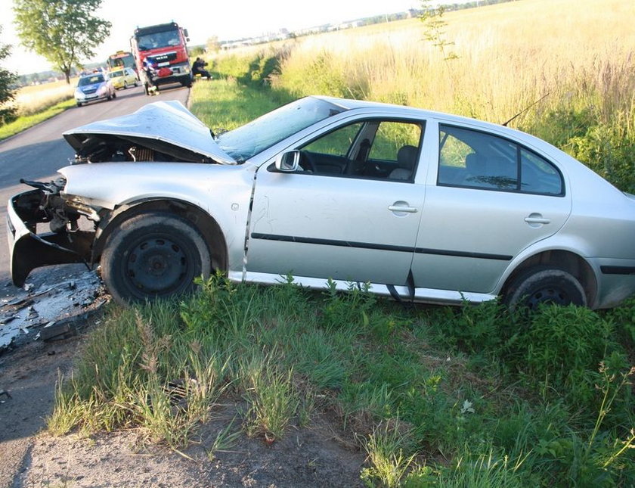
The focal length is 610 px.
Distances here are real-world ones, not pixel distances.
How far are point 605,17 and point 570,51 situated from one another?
10.5 metres

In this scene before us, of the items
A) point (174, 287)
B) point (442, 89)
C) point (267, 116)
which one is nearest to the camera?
point (174, 287)

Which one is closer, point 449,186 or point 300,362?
point 300,362

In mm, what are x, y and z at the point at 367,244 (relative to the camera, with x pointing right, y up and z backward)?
(382, -6, -4699)

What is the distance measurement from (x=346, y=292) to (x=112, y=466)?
2.29 m

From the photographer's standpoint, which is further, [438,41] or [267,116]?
[438,41]

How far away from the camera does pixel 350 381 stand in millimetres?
3869

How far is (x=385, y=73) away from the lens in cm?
1459

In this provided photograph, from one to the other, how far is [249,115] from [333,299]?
436 inches

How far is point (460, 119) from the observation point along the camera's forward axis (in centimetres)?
503

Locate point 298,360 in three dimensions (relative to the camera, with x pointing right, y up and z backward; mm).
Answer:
(-123, -744, -3893)

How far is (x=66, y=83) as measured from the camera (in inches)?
2388

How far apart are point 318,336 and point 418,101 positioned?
9.27m

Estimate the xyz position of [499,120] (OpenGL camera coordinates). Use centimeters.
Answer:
(308, 208, -1030)

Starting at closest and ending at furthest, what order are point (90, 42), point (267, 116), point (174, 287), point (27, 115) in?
point (174, 287) → point (267, 116) → point (27, 115) → point (90, 42)

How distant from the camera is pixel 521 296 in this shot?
5.09 metres

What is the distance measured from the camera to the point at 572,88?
32.5 feet

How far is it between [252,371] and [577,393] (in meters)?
2.40

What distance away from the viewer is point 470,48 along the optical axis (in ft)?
42.8

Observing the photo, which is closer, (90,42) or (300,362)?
(300,362)

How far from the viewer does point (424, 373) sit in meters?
4.16

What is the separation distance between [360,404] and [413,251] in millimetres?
1600

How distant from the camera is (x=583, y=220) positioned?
4973mm
